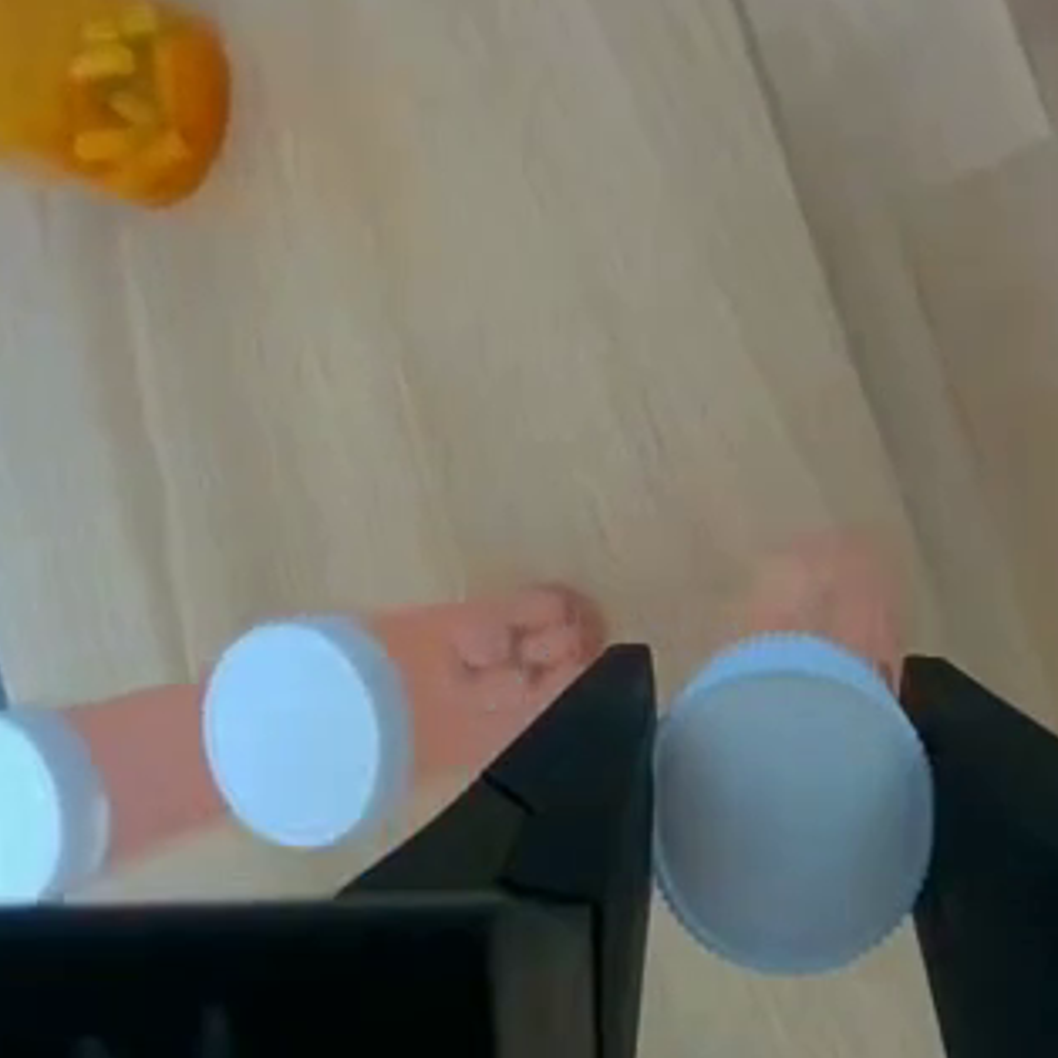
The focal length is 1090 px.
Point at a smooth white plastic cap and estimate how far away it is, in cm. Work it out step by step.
Position in the image: (304, 699)
Edge pixels: (298, 620), (317, 845)
Size in the image = √((317 − 298)² + (845 − 620)²) = 226 px
True size ≈ 2.6 cm
Distance = focal length × true size / size in the image = 1090 × 2.6 / 226 = 12.5 cm
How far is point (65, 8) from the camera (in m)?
0.172
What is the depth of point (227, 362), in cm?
20.5
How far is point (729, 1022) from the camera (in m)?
0.175
